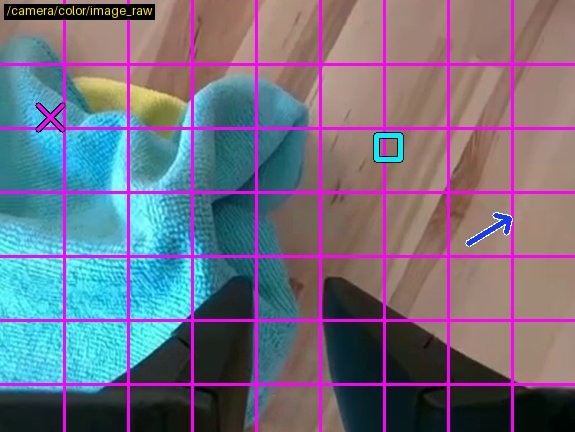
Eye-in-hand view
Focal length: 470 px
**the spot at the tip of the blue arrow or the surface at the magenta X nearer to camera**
The surface at the magenta X.

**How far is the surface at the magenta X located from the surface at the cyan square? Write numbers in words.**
Seventeen centimetres.

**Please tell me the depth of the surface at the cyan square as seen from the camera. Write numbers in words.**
Twenty-five centimetres.

